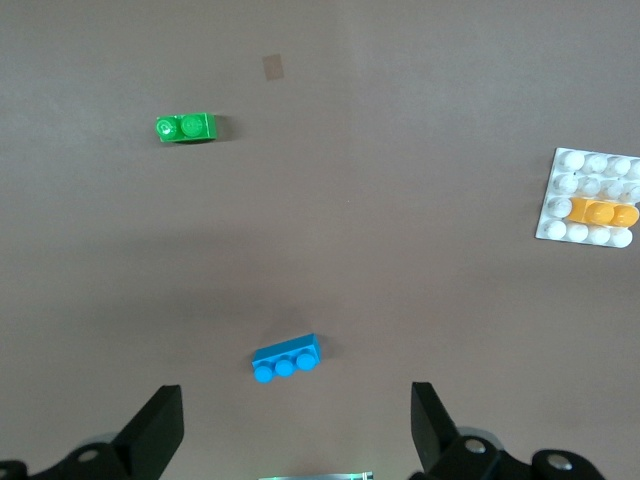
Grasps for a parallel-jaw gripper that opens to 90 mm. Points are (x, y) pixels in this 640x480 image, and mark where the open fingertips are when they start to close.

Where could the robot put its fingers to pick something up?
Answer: [[186, 108], [191, 148]]

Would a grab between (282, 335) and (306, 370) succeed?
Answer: Yes

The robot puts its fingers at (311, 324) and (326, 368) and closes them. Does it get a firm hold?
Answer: No

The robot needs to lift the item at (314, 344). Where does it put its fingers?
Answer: [[257, 342], [298, 372]]

